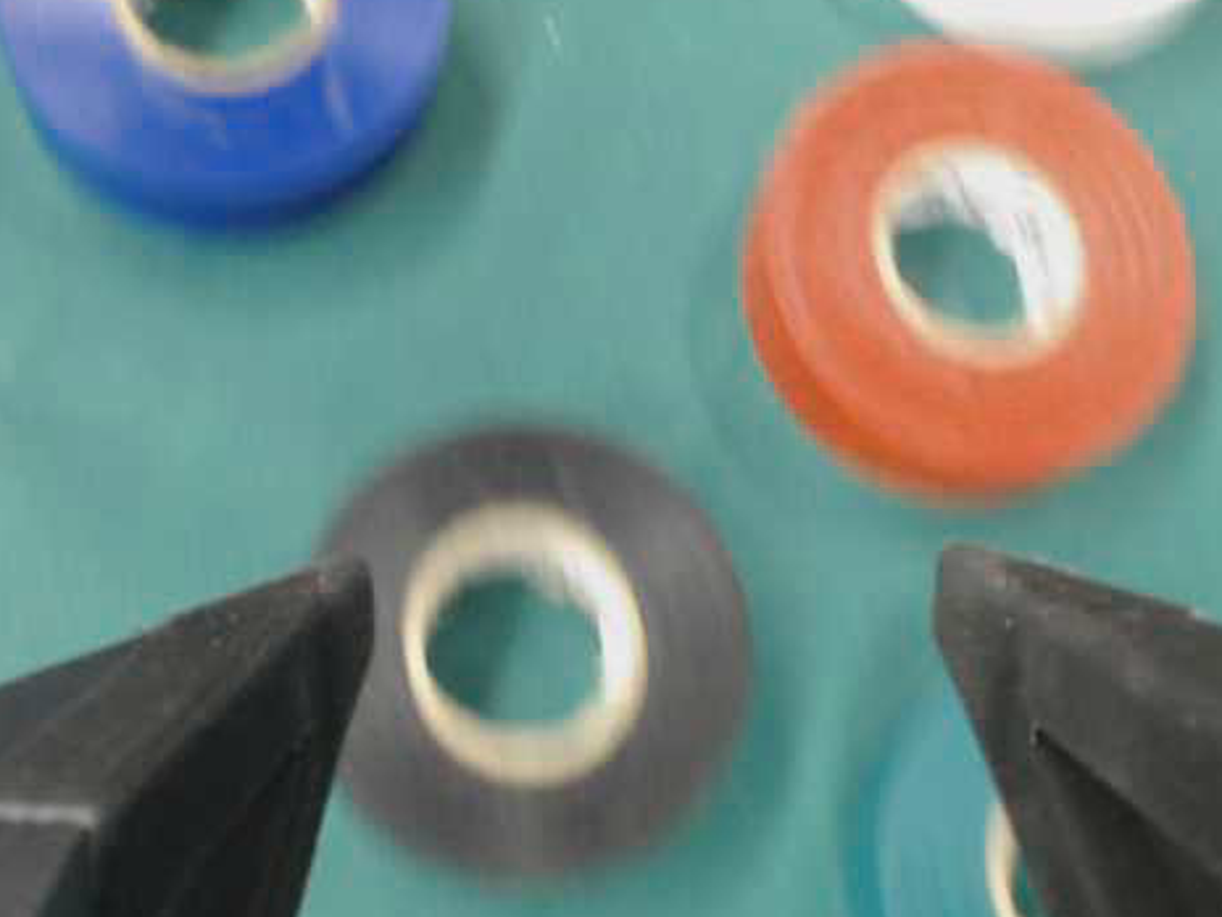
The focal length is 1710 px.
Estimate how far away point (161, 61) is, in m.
0.281
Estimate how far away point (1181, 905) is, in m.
0.123
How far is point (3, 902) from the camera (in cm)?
8.1
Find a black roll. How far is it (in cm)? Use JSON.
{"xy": [533, 646], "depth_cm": 28.0}
